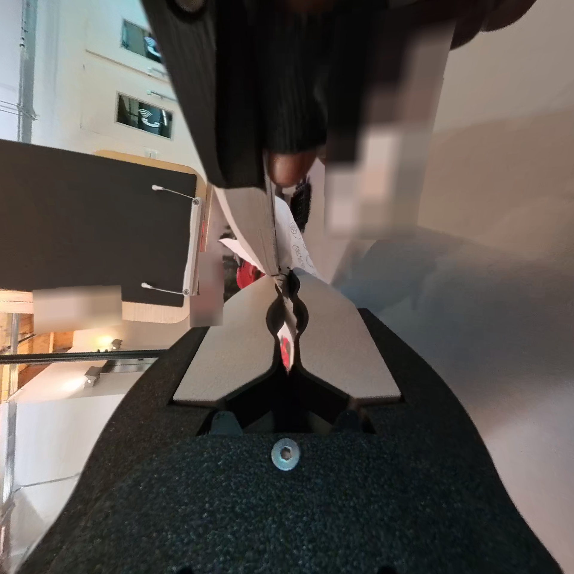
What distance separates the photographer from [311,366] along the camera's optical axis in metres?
0.072

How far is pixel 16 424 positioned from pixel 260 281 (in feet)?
18.915

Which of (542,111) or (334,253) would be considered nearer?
(542,111)

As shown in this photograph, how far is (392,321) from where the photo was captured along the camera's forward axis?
218mm

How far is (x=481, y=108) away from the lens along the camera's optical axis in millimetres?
166

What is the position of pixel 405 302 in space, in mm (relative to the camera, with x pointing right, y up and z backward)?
(102, -14, -208)

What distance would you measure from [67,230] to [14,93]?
489.5 centimetres

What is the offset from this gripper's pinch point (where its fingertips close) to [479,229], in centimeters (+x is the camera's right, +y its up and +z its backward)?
(12.9, 3.0, -1.6)

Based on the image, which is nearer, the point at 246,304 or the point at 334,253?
the point at 246,304

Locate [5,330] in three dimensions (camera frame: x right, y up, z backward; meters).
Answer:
(-3.995, -0.613, -3.418)

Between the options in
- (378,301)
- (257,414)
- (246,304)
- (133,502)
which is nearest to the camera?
(133,502)

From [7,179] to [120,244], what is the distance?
0.225 m

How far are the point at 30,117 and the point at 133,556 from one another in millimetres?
5370

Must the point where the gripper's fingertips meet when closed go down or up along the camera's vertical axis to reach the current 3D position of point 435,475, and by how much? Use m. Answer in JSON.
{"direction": "down", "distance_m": 0.045}

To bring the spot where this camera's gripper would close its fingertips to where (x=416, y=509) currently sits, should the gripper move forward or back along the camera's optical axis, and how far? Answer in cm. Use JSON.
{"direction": "back", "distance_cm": 10.2}

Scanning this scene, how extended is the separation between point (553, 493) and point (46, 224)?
74.0 cm

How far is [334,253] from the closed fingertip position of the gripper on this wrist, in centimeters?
18.2

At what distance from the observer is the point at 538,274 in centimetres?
13.2

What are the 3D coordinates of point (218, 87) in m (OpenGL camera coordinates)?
(-0.014, 0.042, -0.050)

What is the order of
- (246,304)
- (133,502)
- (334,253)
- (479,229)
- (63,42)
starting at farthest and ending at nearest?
(63,42), (334,253), (479,229), (246,304), (133,502)

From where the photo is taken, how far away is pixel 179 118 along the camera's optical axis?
4145 mm

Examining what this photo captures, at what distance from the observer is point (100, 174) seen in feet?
1.588

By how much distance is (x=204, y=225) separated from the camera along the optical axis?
1.416 ft

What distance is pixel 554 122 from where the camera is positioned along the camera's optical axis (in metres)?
0.132

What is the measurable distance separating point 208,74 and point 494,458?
220 mm

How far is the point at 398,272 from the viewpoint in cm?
21.6

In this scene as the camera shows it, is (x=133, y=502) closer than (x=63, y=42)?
Yes
